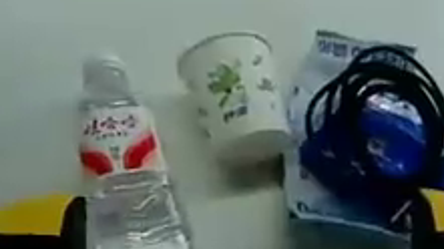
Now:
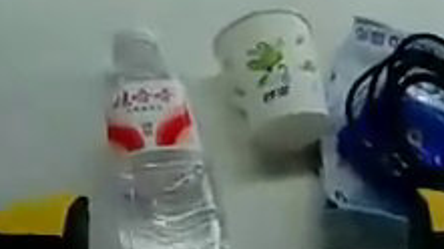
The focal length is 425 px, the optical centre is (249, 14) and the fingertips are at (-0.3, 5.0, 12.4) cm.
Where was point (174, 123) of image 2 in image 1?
[140, 147]
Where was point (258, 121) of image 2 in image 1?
[219, 140]
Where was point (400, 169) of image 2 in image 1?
[360, 178]
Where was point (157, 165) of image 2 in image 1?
[126, 187]
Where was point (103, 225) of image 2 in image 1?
[91, 234]
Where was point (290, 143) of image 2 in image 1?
[253, 158]
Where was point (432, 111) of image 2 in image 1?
[394, 119]
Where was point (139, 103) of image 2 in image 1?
[107, 130]
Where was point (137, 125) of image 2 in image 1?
[106, 150]
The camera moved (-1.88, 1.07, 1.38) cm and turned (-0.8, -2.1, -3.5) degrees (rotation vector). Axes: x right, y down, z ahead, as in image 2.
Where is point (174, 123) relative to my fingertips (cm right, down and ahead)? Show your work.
Match in image 1: (140, 147)
Lens distortion: too large to triangulate
Depth by eye ≈ 21.2 cm
Right of the camera ≈ -3.9 cm
Down from the camera ≈ 5.6 cm
From the fingertips = (right, down, depth) - fingertips = (-3.9, 5.6, 21.2) - (-0.3, 5.0, 12.4) = (-3.6, 0.6, 8.8) cm
Would closing now pinch that exact spot? no
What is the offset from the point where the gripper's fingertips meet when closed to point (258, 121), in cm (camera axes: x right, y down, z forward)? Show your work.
Match in image 1: (219, 140)
Lens distortion: small
Corrected for the turn = (219, 140) rotated by (0.8, 2.1, 3.5) degrees = (227, 132)
Shift in x = 227 - 258 = -31 px
Pixels from centre = 227 - 249 = -22 px
Depth = (focal length · move right - pixels from centre · move ahead) / shift = (425 · (-1.88) - (-22) · 1.38) / (-31) = (-799 - (-30.36)) / (-31) = -768.64 / (-31) = 24.8 cm
Right of the camera ≈ 0.5 cm
Down from the camera ≈ 6.4 cm
From the fingertips = (right, down, depth) - fingertips = (0.5, 6.4, 24.8) - (-0.3, 5.0, 12.4) = (0.8, 1.4, 12.4) cm
Would closing now pinch that exact spot? no
